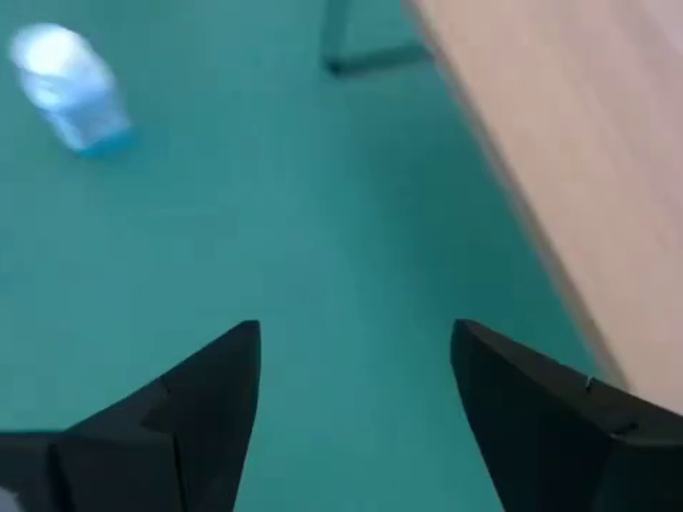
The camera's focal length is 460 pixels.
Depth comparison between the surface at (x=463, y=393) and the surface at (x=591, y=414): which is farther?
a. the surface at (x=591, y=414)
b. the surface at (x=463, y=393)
b
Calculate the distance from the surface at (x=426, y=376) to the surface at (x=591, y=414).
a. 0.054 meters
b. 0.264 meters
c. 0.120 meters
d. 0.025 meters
b
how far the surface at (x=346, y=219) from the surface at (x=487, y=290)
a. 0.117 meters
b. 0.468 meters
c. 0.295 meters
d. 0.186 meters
a
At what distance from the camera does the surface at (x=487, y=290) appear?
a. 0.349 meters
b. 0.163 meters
a
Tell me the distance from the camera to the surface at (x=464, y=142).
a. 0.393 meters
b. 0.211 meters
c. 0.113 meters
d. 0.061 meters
a
